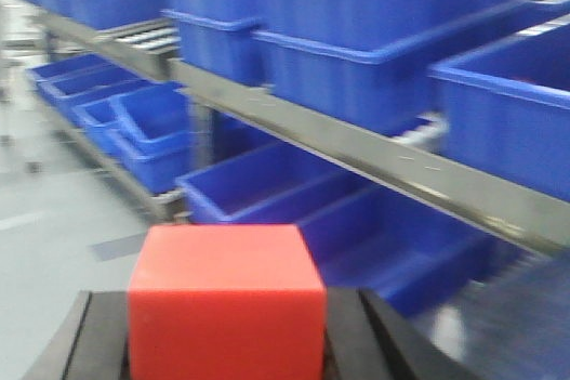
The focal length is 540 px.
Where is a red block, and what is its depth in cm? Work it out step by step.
Pixel: (226, 340)
Edge pixels: (129, 339), (323, 339)
Apparent size = 323 − 129 = 194 px
Physical size ≈ 3.4 cm
Distance = focal length × physical size ÷ apparent size = 540 × 3.4 ÷ 194 = 9.5 cm
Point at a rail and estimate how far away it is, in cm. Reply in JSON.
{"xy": [354, 151], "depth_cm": 108.2}
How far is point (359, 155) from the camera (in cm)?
107.4
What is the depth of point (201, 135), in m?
1.82
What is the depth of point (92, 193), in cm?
249.8
